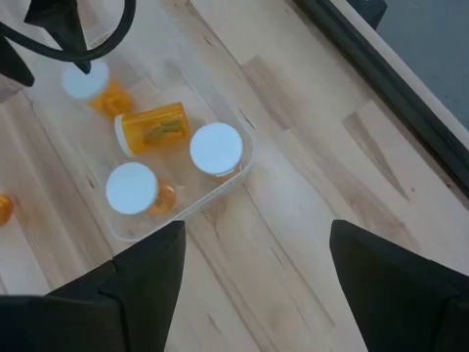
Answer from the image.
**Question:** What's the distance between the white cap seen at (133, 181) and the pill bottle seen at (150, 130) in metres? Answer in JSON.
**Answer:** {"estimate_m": 0.066}

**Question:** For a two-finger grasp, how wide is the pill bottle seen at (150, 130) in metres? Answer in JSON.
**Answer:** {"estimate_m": 0.043}

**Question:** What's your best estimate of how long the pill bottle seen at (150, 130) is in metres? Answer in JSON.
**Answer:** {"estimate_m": 0.070}

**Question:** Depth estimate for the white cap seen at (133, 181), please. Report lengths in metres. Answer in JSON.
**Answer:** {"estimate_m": 0.272}

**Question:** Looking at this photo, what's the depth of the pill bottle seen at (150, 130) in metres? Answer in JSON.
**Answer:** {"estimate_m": 0.315}

